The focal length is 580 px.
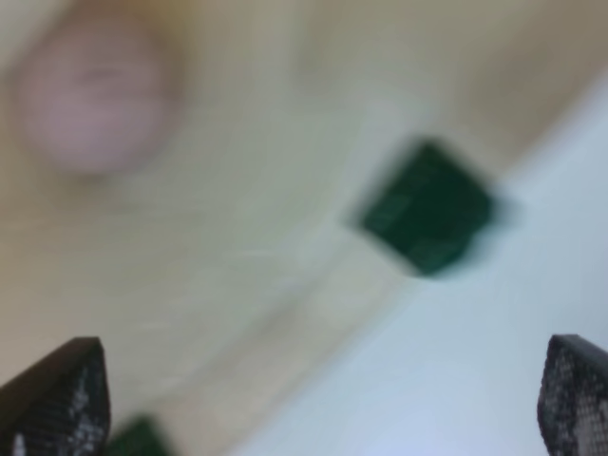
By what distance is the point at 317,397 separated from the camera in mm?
281

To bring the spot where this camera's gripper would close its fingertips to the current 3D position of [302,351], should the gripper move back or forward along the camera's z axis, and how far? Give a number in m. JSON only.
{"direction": "forward", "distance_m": 0.160}

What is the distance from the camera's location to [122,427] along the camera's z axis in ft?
0.928

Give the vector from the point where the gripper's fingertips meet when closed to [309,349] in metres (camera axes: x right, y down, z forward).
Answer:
(-0.001, 0.028, 0.160)

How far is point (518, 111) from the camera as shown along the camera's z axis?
0.270 metres

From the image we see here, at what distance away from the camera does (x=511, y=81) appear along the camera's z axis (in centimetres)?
26.8

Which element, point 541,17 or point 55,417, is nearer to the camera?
point 55,417

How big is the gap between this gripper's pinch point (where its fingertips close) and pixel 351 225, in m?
0.161

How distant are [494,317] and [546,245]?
0.138ft

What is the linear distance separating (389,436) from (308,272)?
8.9 cm

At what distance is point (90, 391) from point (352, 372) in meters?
0.178

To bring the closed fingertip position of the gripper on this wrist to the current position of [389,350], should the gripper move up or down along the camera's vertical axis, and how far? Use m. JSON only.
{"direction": "down", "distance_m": 0.029}

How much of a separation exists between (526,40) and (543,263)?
0.339ft

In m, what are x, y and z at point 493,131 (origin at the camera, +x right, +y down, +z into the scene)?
(0.087, -0.045, 0.271)

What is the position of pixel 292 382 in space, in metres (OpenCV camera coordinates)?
(-0.007, 0.074, 0.281)

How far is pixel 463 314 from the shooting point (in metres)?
0.278

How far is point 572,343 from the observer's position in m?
0.116

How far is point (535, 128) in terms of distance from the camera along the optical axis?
0.890ft

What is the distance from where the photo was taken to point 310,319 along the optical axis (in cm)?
28.0

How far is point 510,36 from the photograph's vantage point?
26.4 cm

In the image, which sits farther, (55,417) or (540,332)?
(540,332)

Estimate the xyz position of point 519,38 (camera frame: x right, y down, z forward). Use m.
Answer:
(0.096, -0.086, 0.264)

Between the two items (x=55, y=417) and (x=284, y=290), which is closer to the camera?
(x=55, y=417)

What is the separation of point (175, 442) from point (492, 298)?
16.8 cm

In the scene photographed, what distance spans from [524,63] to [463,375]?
0.488ft
